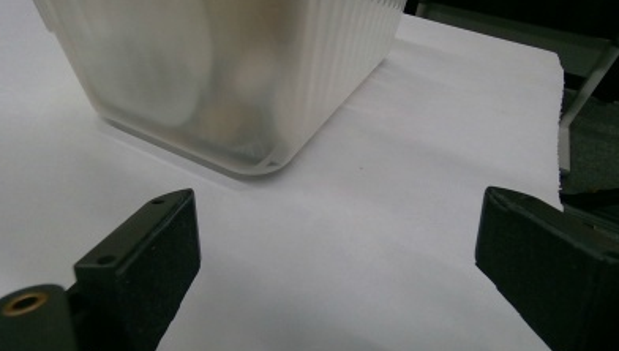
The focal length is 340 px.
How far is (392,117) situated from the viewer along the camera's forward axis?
246 mm

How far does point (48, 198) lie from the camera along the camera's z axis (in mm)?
160

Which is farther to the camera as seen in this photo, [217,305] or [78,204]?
[78,204]

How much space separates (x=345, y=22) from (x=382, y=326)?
0.139 metres

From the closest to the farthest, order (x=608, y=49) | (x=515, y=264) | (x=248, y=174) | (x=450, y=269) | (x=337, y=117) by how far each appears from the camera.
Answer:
(x=515, y=264) < (x=450, y=269) < (x=248, y=174) < (x=337, y=117) < (x=608, y=49)

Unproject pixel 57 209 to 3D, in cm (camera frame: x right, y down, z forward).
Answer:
(-11.6, 1.6, 15.6)

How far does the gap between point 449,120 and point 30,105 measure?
27.8 centimetres

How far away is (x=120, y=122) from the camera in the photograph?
0.198 metres

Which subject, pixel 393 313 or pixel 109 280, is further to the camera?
pixel 393 313

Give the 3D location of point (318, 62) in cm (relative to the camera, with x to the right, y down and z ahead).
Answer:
(0.4, -5.2, 15.9)

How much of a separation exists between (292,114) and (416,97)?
0.150 metres

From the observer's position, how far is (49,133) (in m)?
0.194

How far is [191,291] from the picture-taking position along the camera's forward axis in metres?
0.133

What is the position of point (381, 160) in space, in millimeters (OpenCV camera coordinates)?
(43, -9, 209)

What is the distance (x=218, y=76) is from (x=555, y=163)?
8.60 inches

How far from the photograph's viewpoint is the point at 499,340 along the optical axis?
132 mm

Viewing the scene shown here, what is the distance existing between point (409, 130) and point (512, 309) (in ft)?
0.423

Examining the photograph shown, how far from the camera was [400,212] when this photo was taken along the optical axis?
17.7 cm

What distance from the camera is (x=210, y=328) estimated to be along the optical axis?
124mm

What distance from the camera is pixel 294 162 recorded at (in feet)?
0.650

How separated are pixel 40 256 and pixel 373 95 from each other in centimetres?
22.7

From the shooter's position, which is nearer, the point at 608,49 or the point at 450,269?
the point at 450,269

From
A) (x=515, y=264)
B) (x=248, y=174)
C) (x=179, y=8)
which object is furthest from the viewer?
(x=248, y=174)
